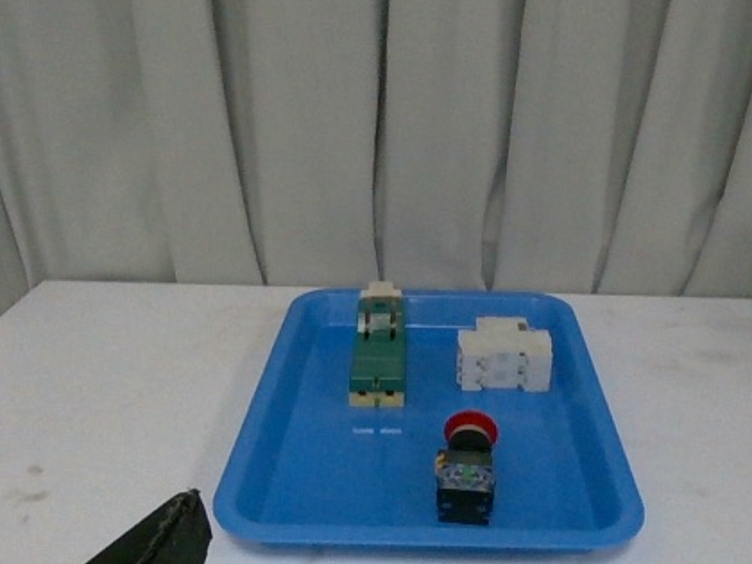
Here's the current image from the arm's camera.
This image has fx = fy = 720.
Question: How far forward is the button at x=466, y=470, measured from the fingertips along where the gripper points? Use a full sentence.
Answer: The button at x=466, y=470 lies ahead of the gripper tips, along the gripper axis, by 27.8 centimeters.

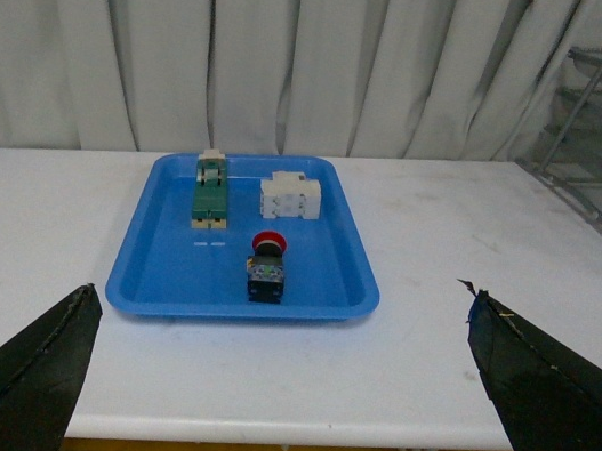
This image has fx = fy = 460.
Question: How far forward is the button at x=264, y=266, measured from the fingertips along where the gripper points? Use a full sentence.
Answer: The button at x=264, y=266 lies ahead of the gripper tips, along the gripper axis, by 28.4 centimeters.

